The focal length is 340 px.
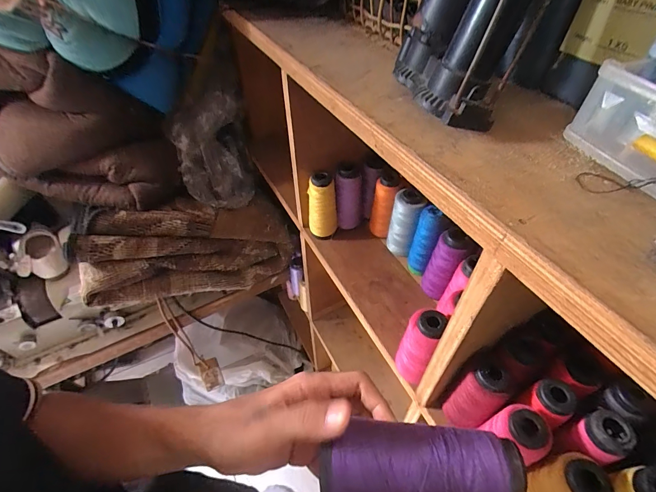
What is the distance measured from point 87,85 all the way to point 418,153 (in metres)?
0.541

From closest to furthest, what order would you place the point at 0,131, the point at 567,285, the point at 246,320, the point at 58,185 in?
the point at 567,285, the point at 0,131, the point at 58,185, the point at 246,320

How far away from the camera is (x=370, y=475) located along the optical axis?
0.199 metres

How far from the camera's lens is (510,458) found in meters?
0.197

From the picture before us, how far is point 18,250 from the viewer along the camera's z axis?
0.711m

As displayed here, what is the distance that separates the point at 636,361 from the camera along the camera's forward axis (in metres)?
0.156

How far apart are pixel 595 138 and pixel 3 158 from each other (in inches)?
32.48

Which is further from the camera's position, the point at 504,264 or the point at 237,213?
the point at 237,213

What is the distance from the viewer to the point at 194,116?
62.5 centimetres

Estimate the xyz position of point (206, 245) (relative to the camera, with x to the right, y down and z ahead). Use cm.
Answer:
(-22.8, -0.1, 64.1)

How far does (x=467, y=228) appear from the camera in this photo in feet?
0.732

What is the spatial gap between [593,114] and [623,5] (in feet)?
0.279

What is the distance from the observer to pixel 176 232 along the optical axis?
1.991 ft

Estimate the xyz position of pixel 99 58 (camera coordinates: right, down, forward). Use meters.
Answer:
(-0.324, -0.266, 0.485)

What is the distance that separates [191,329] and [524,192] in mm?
1144

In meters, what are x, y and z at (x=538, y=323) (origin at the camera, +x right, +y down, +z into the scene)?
(0.218, 0.081, 0.353)

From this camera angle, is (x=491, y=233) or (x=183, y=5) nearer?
(x=491, y=233)

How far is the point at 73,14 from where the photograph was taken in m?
0.449

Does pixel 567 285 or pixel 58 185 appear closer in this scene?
pixel 567 285

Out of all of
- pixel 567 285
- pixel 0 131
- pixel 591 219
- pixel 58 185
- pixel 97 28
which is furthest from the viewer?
pixel 58 185

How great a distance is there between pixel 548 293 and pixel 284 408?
16.9 cm

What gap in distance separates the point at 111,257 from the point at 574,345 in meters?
0.654

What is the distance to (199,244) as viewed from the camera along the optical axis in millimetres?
633
